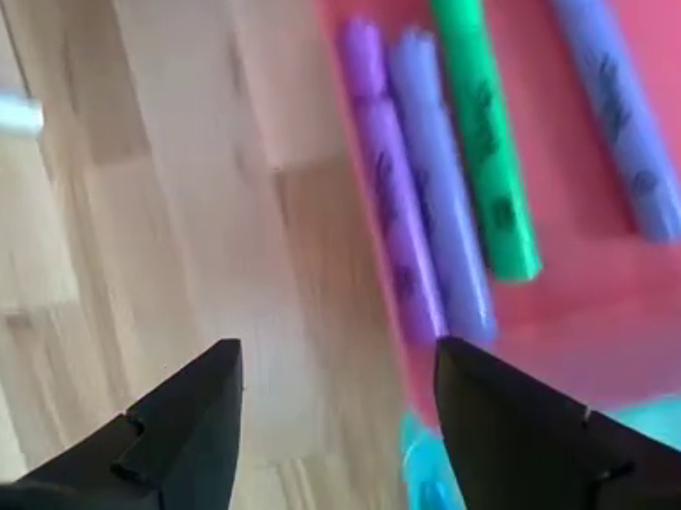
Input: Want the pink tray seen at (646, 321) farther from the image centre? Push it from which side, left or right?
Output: Left
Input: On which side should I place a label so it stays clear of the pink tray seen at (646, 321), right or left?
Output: Left
